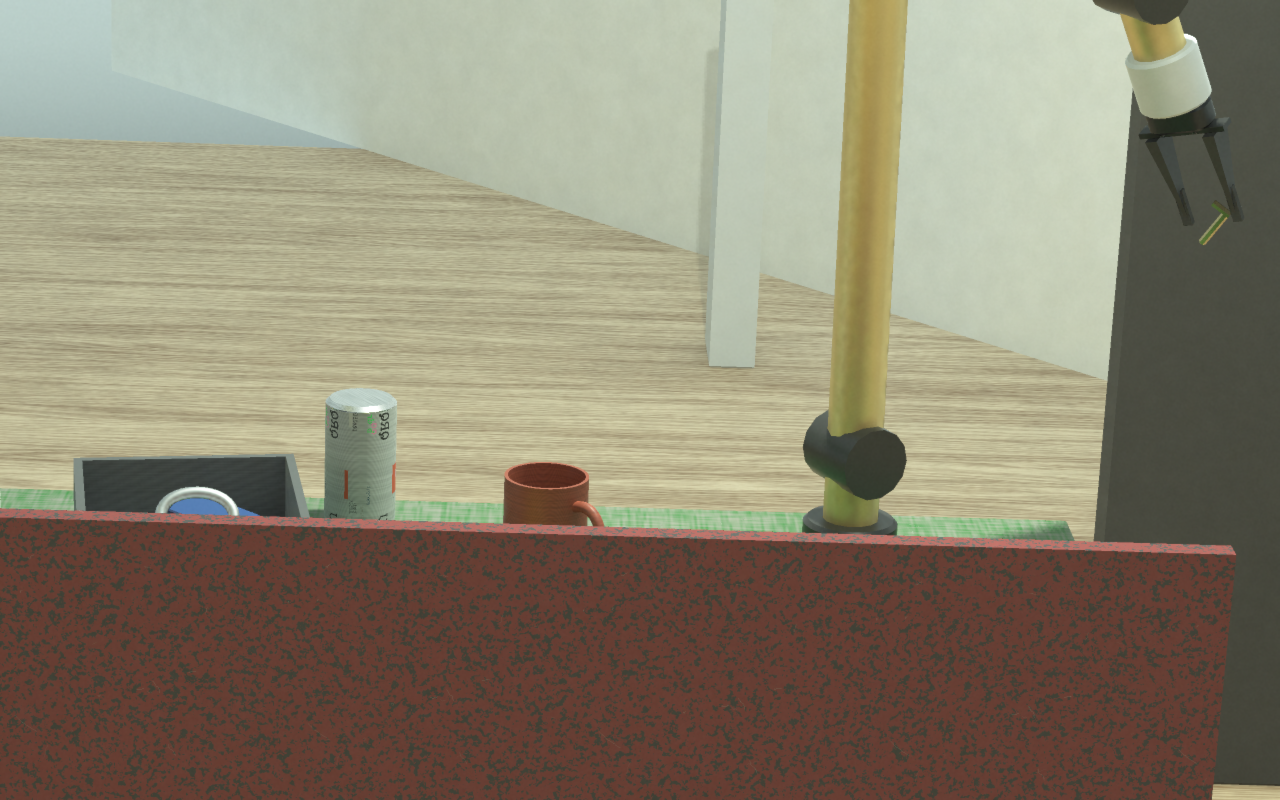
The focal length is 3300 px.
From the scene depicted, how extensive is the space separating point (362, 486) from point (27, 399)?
105.78 inches

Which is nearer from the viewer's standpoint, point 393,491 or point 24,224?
point 393,491

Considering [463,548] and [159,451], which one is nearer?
[463,548]

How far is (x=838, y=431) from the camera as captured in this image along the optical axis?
9.854 ft

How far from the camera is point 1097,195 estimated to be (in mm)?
5915

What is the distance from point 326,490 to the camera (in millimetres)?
3064

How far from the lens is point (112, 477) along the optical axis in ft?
9.851

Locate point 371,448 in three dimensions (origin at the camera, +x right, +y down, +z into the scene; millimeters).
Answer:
(-247, 45, 3034)

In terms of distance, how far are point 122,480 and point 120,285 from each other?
11.042 feet

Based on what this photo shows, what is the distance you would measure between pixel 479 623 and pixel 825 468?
2.084ft

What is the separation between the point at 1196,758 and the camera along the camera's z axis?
8.227 feet

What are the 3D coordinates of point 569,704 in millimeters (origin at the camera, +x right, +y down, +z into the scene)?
(-53, 229, 2483)

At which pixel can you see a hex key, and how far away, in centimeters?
[1217,222], 315.5 centimeters

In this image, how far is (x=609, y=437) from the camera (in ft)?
18.176

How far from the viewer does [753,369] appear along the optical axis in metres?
5.953

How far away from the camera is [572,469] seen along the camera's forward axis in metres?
2.949

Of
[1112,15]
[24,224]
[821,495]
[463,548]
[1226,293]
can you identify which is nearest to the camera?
[463,548]

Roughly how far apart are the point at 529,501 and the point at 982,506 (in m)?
2.471
